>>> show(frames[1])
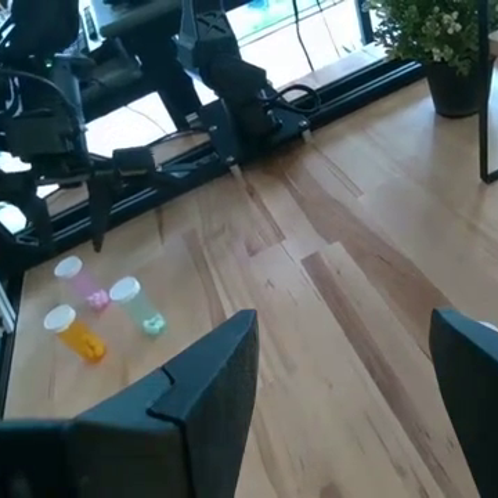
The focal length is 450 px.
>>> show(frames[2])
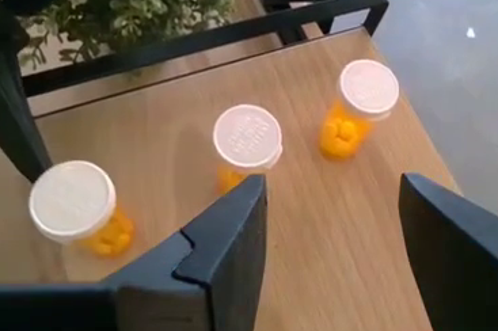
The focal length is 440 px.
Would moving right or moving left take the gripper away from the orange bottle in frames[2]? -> left
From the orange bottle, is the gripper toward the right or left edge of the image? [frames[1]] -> right
